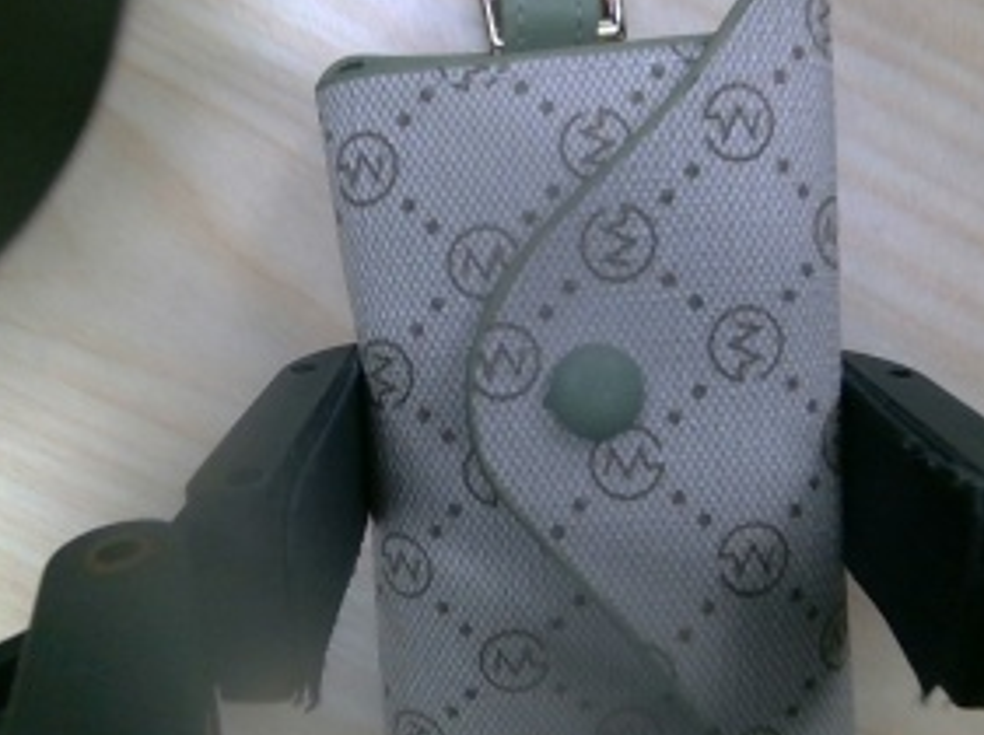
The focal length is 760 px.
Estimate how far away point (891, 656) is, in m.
0.120
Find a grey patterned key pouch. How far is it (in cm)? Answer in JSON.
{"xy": [586, 390], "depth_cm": 7.8}
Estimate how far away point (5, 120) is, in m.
0.095
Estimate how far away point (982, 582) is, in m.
0.067
